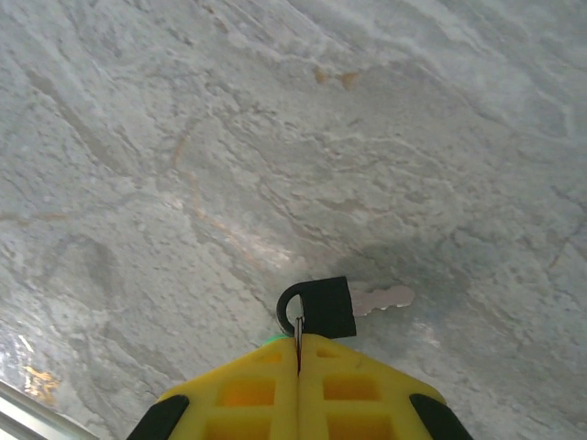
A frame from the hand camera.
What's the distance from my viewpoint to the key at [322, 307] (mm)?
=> 108
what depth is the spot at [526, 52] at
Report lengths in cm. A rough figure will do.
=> 9
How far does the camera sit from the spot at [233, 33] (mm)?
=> 100
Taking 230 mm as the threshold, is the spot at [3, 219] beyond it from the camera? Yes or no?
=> No.
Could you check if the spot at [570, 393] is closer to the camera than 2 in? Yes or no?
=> No.
